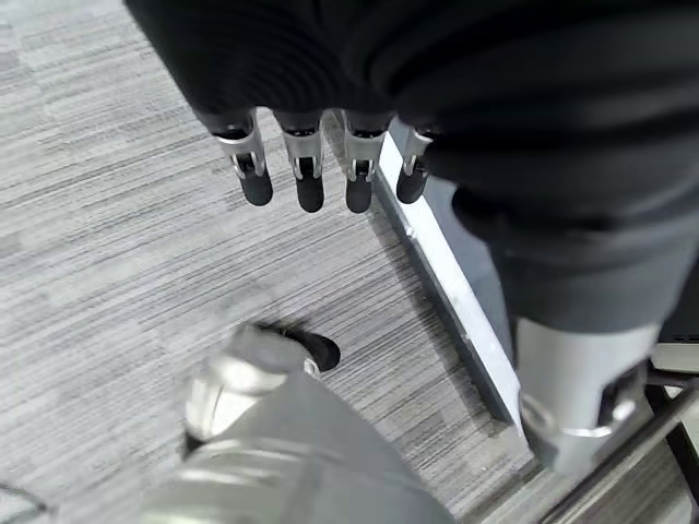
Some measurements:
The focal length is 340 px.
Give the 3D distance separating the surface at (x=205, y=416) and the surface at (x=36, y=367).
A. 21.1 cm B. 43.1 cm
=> B
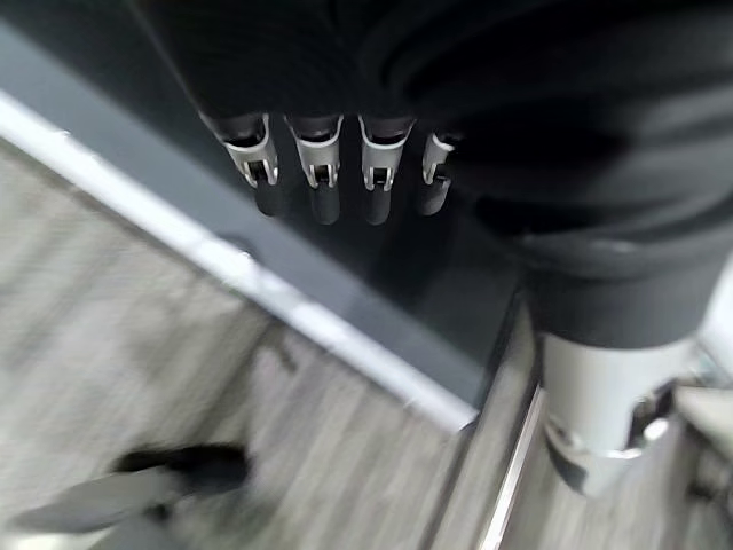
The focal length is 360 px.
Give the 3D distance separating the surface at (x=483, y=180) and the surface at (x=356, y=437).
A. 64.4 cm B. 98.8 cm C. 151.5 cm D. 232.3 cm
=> A
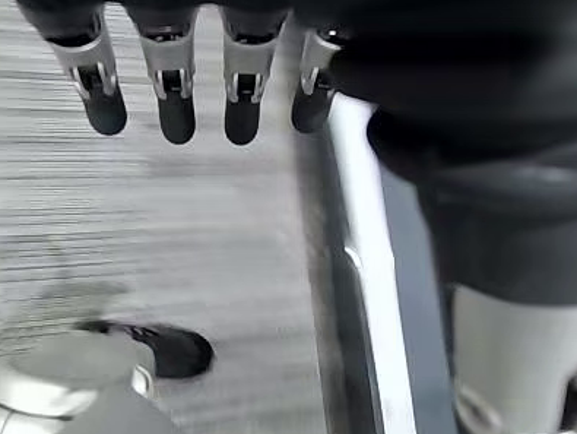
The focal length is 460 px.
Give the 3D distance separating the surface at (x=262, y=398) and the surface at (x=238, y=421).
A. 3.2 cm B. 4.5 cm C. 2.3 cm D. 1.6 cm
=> B
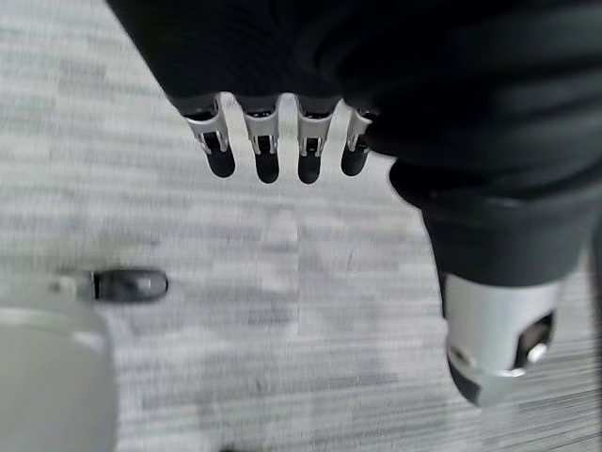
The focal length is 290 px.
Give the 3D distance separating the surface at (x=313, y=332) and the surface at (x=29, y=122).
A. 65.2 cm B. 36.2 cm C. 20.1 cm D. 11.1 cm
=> A
